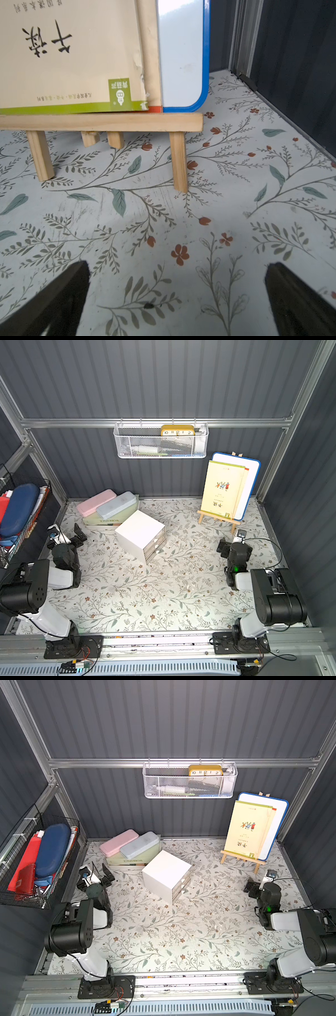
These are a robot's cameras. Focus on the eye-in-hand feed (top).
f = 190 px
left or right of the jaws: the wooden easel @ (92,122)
Left.
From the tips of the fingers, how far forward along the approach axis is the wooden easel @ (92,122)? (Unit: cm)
10.1 centimeters.
